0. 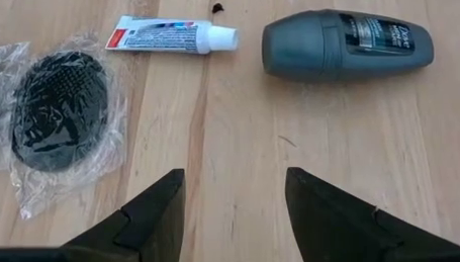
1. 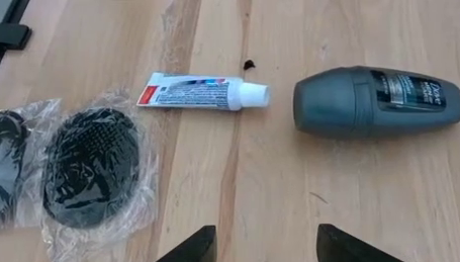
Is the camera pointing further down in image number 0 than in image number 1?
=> yes
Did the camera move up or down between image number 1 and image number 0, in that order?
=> down
